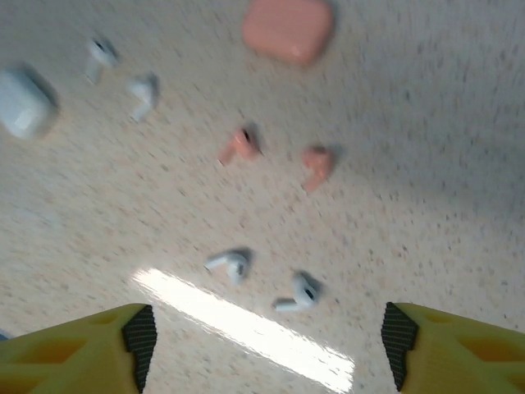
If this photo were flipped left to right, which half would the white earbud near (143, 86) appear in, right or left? right
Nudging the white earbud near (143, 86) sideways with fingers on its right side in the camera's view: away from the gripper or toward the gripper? away from the gripper
